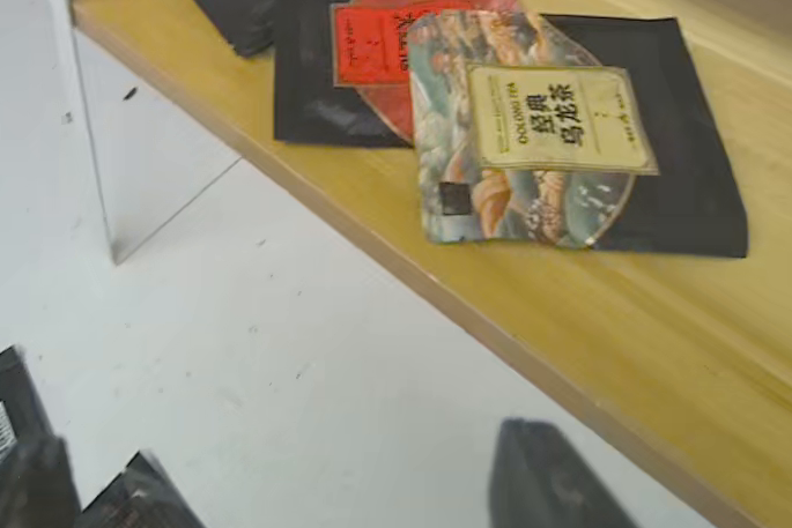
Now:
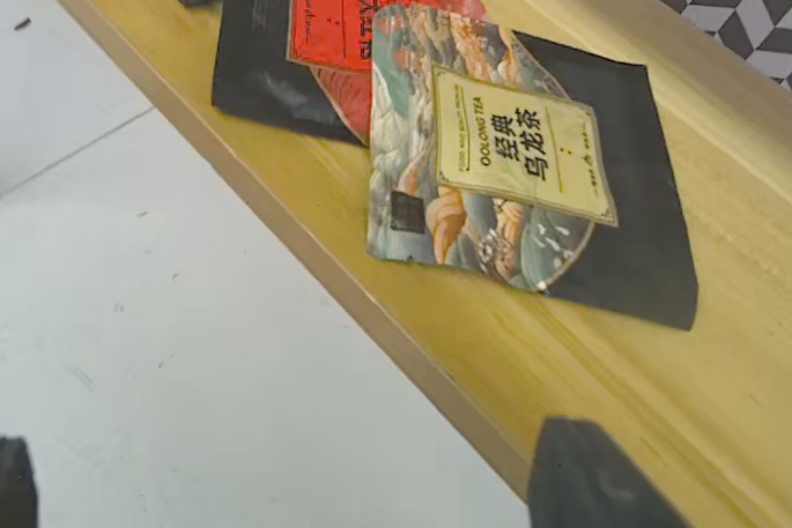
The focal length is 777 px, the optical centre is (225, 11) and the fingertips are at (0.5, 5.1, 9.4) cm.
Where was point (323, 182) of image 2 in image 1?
[380, 186]
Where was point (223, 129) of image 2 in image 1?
[289, 158]
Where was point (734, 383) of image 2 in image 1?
out of view
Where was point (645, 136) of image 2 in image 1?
[681, 85]
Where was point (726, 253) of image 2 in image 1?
[781, 178]
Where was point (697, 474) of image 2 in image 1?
[762, 389]
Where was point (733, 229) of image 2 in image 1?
[789, 153]
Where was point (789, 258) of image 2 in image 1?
out of view
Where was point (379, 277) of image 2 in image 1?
[439, 260]
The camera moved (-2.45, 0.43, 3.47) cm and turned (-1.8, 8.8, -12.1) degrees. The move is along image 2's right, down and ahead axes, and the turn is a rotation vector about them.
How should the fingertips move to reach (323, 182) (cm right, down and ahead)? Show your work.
Match in image 1: (380, 186)
Lens distortion: small
Corrected for the turn = (380, 186) rotated by (1.8, -8.8, 12.1) degrees = (222, 174)
Parallax in x = 222 - 323 = -101 px
Pixels from centre = 222 - 225 = -3 px
Depth = (focal length * move right - pixels from centre * move ahead) / parallax = (777 * (-2.45) - (-3) * 3.47) / (-101) = (-1903.65 - (-10.41)) / (-101) = -1893.24 / (-101) = 18.7 cm
Right of the camera ≈ 2.3 cm
Down from the camera ≈ 3.8 cm
Offset = (right, down, depth) - fingertips = (2.3, 3.8, 18.7) - (0.5, 5.1, 9.4) = (1.8, -1.3, 9.3) cm
Between the fingers? no
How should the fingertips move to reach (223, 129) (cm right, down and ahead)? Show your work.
Match in image 1: (289, 158)
Lens distortion: small
Corrected for the turn = (289, 158) rotated by (1.8, -8.8, 12.1) degrees = (141, 131)
Parallax in x = 141 - 223 = -82 px
Pixels from centre = 141 - 225 = -84 px
Depth = (focal length * move right - pixels from centre * move ahead) / parallax = (777 * (-2.45) - (-84) * 3.47) / (-82) = (-1903.65 - (-291.48)) / (-82) = -1612.17 / (-82) = 19.7 cm
Right of the camera ≈ 0.0 cm
Down from the camera ≈ 2.8 cm
Offset = (right, down, depth) - fingertips = (0.0, 2.8, 19.7) - (0.5, 5.1, 9.4) = (-0.5, -2.3, 10.3) cm
Between the fingers? no
